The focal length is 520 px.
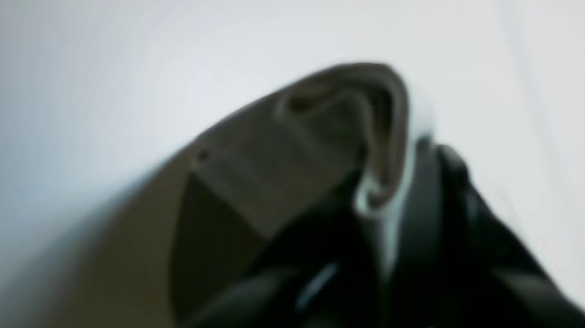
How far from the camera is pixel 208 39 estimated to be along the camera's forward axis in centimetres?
25.1

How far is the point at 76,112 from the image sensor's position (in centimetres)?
22.0

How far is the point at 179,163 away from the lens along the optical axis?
0.754ft

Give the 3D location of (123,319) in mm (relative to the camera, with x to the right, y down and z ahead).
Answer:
(-61, 58, 204)

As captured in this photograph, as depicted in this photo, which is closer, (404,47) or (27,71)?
(27,71)

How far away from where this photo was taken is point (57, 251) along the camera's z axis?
0.669 ft

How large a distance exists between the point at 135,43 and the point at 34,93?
43 mm

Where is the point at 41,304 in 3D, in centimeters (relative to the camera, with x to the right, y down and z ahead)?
(-8.5, 4.9, 19.7)

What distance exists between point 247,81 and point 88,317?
0.392 ft

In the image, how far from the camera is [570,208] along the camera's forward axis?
0.329 meters

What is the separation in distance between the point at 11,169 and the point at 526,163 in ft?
0.901

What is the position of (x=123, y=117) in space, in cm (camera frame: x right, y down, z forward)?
(-6.5, -1.8, 22.7)

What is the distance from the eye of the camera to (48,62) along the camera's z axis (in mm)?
221

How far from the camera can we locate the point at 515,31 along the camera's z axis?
0.351m

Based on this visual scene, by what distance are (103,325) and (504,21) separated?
30.3cm

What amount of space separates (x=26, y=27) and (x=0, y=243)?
81 mm

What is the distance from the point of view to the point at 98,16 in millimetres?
234

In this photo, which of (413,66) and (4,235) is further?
(413,66)

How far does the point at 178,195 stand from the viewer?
0.742 ft

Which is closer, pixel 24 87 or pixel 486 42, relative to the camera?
pixel 24 87

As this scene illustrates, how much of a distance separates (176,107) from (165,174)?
0.098 ft
